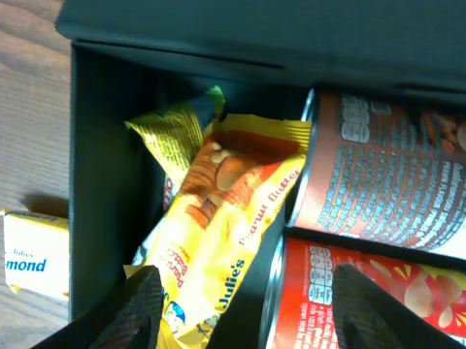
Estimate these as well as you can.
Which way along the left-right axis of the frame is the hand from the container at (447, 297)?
left
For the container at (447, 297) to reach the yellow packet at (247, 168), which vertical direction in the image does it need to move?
up
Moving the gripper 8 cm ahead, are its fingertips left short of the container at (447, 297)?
nope
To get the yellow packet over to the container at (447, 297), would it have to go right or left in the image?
right
